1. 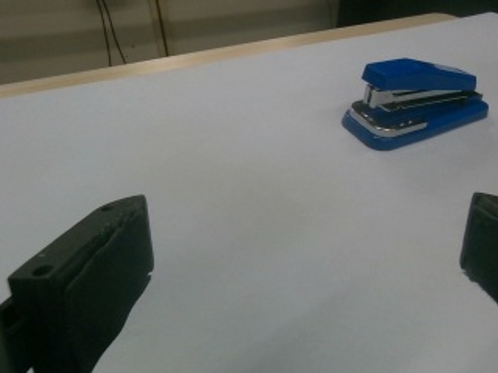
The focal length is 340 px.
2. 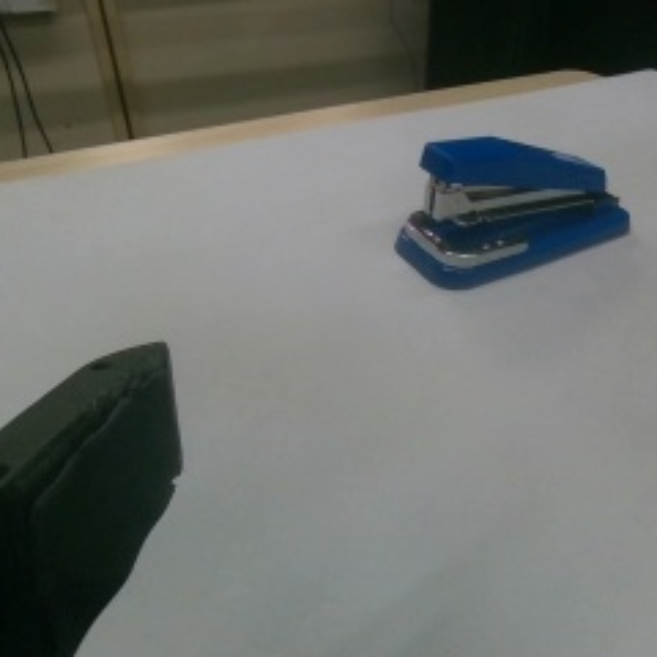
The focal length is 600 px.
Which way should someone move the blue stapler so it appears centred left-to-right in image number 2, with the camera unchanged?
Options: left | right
left
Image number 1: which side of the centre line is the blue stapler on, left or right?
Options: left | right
right
